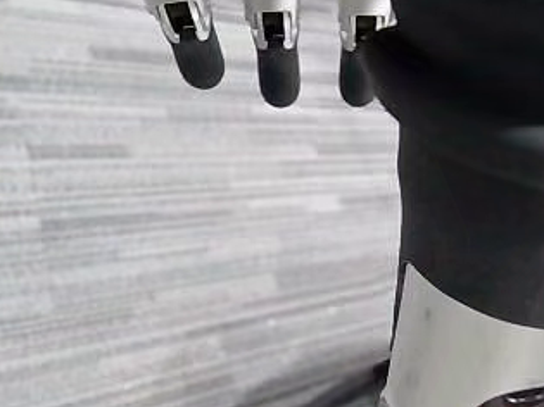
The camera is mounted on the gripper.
Is distance camera to the spot at pixel (14, 200) smaller than 100 centimetres?
Answer: Yes
Is distance camera to the spot at pixel (206, 276) smaller than 200 centimetres?
Answer: Yes
Is distance camera to the spot at pixel (182, 337) smaller than 50 centimetres?
Answer: No
Is distance camera to the spot at pixel (182, 59) smaller than 40 centimetres?
Answer: Yes
Is distance camera to the spot at pixel (107, 2) smaller than 70 centimetres?
Answer: No
Is distance camera to the spot at pixel (128, 354) smaller than 40 centimetres?
Answer: No
Looking at this photo, what's the depth of the spot at pixel (14, 73)? Roughly is fine. Write numbers in words.
Answer: Eighty-one centimetres
